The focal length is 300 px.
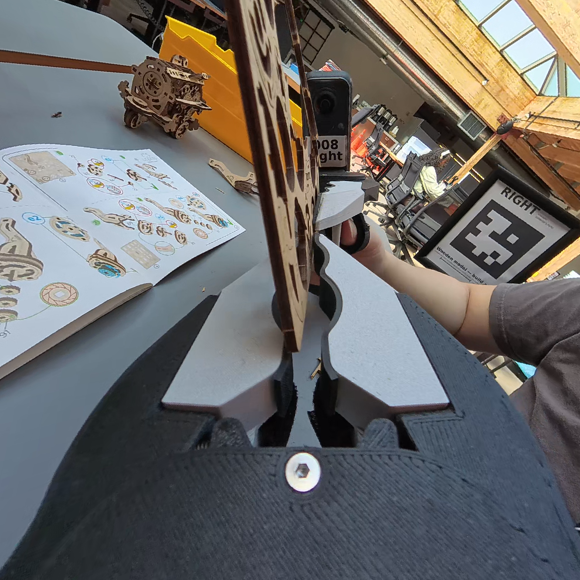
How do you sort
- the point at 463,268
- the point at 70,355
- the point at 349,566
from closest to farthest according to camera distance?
1. the point at 349,566
2. the point at 70,355
3. the point at 463,268

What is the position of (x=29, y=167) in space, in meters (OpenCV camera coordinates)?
(-0.183, -0.088, 0.219)

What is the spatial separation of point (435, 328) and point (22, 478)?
161 millimetres

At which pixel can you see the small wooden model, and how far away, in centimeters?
[162,96], 33.3 centimeters

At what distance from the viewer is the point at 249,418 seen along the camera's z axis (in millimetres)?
73

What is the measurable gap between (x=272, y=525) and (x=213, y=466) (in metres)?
0.013

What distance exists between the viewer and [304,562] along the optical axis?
4.4cm

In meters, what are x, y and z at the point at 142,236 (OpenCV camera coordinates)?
(-0.111, -0.043, 0.234)

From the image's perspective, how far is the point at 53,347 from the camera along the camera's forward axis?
0.530 feet

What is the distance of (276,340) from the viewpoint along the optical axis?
8.2 cm

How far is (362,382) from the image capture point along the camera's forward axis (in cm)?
6.9

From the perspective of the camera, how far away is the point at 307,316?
1.008 feet

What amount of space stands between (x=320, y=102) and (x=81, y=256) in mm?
213

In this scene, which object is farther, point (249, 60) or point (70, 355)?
point (70, 355)

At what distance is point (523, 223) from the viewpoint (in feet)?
2.222

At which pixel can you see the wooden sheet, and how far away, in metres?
(264, 95), 0.063 metres

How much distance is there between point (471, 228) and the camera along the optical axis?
74.1 cm

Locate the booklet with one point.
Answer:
[72,217]

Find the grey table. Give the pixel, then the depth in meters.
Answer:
(14, 26), 0.345 meters

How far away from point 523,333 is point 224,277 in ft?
1.231

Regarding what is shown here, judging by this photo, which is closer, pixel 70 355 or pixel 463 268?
pixel 70 355
